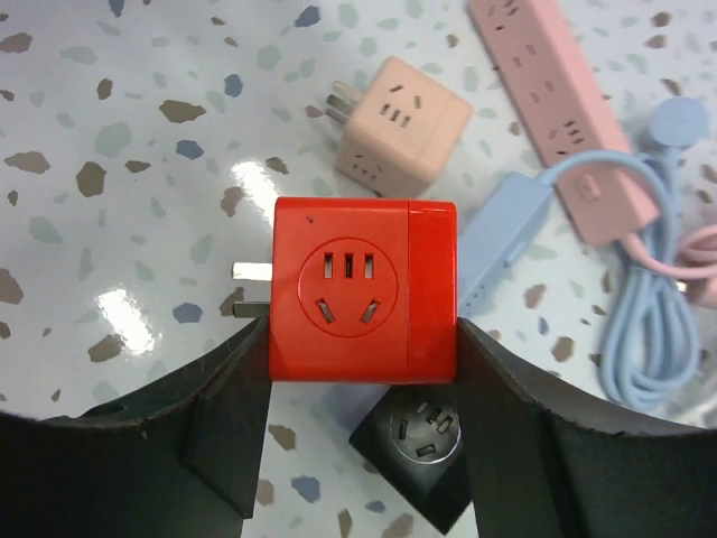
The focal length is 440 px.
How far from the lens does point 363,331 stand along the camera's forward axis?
0.440ft

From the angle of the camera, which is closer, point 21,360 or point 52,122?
point 21,360

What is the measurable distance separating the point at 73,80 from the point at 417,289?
0.26m

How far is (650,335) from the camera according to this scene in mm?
301

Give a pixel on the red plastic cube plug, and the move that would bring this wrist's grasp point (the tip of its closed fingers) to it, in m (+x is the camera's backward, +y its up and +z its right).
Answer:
(361, 289), offset (0.014, 0.014, 0.000)

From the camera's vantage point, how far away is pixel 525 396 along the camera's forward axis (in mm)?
83

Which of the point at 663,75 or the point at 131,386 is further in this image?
the point at 663,75

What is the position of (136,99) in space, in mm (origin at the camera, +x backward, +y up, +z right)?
(-266, 108, -141)

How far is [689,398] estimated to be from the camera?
0.31 m

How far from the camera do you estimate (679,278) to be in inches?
11.72

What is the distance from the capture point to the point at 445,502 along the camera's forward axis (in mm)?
201

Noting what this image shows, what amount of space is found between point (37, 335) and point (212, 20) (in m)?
0.22

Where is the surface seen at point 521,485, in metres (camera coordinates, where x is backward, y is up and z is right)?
(-0.082, -0.039, 0.029)

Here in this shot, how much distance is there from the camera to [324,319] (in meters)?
0.13

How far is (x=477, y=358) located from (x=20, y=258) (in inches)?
10.06

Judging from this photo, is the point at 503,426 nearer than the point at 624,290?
Yes

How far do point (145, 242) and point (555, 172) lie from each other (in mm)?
247

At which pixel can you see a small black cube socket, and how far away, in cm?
(420, 443), 20.6 cm

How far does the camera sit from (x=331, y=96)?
0.826ft
